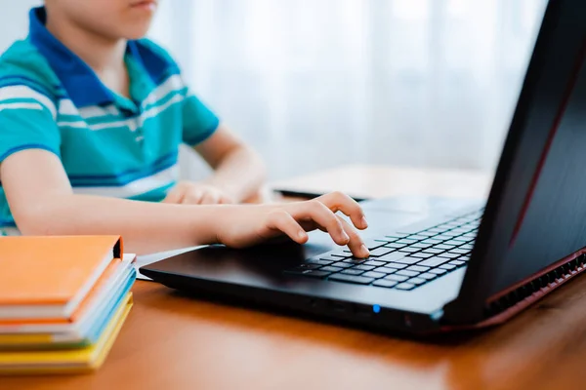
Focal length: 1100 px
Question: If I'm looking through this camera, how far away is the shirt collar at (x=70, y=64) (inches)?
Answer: 56.8

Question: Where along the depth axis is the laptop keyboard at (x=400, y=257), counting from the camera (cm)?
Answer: 102.7

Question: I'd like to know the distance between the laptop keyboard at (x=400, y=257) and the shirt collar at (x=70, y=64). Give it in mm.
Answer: 618

